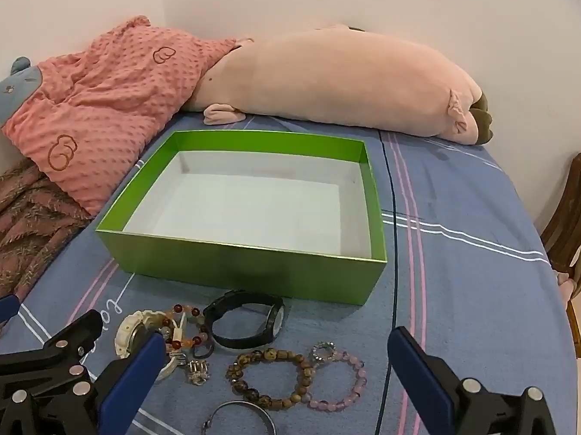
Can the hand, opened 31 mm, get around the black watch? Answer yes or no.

no

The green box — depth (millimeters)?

about 336 mm

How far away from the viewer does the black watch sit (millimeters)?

about 251 mm

